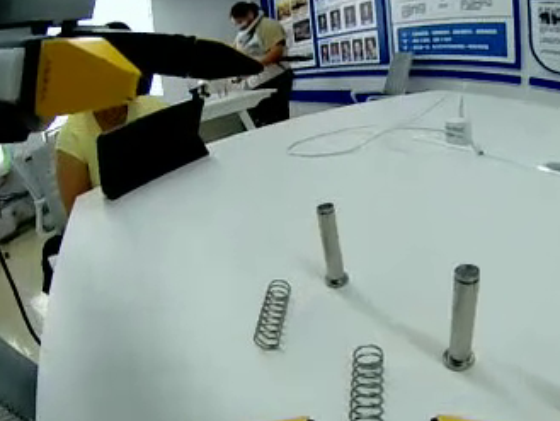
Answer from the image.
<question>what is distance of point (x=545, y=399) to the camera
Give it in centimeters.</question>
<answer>It's 12 centimeters away.</answer>
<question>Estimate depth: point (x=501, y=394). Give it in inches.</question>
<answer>Its depth is about 5 inches.</answer>
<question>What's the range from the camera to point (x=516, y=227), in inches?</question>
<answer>I'd say 10 inches.</answer>
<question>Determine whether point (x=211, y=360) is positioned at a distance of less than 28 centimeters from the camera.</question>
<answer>yes</answer>
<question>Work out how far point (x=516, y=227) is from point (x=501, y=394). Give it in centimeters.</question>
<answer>Estimated: 18 centimeters.</answer>
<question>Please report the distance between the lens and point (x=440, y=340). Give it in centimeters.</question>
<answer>Around 17 centimeters.</answer>
